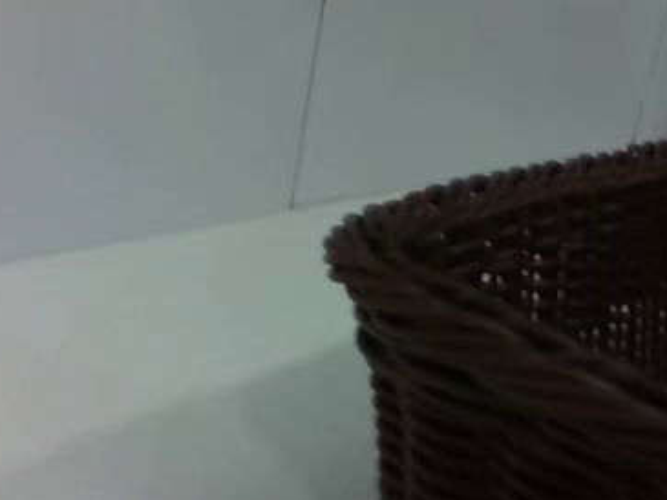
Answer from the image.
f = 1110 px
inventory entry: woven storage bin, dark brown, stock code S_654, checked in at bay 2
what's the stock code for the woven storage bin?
it's S_654

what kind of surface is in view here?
it's a plain white surface in front of pale panels.

how far away is the basket at [596, 440] from the camera in this shot
20.5 centimetres

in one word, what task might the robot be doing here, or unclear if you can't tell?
unclear

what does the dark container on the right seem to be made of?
it looks like woven wicker or a plastic imitation of it.

